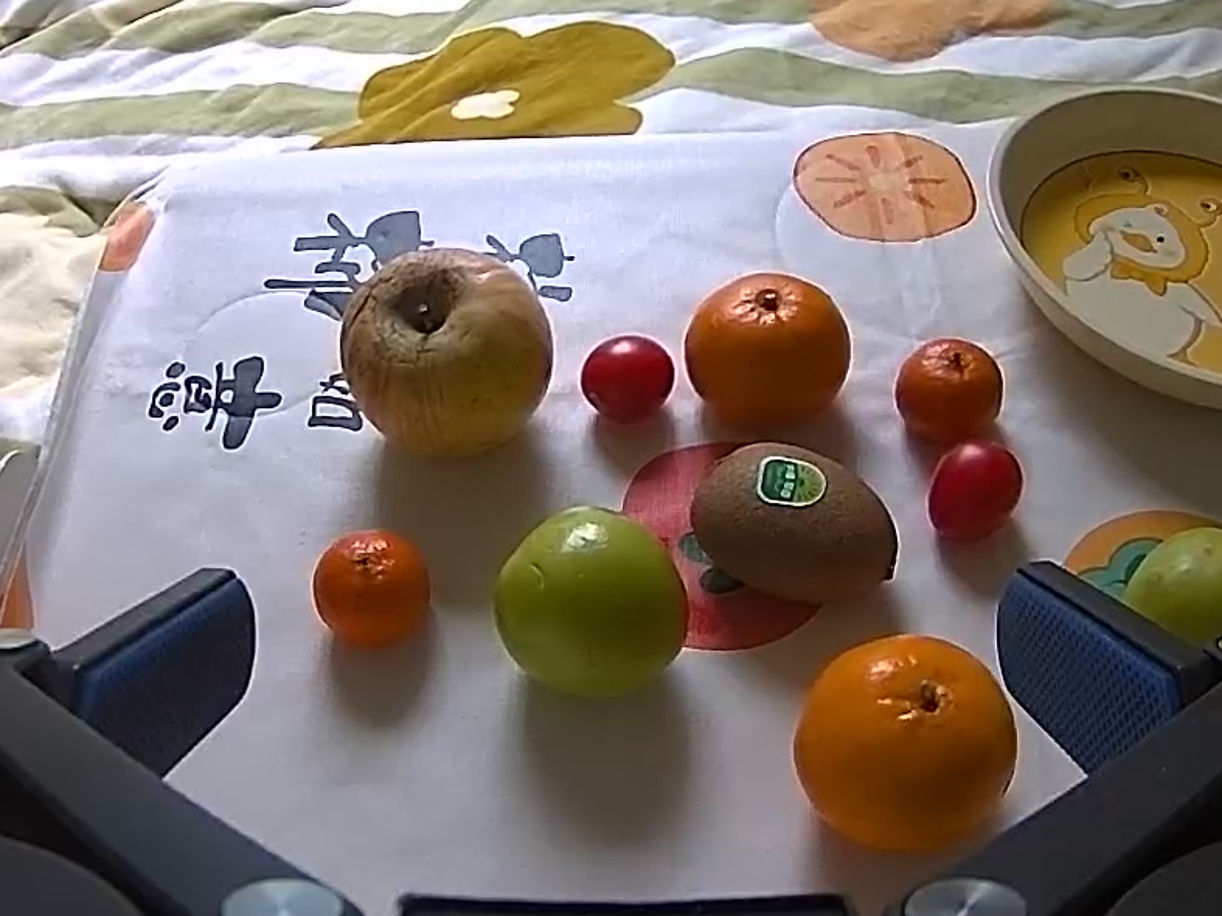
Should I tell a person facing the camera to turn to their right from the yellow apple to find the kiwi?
no
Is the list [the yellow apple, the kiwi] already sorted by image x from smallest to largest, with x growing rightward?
yes
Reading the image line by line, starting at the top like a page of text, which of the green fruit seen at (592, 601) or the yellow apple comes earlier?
the yellow apple
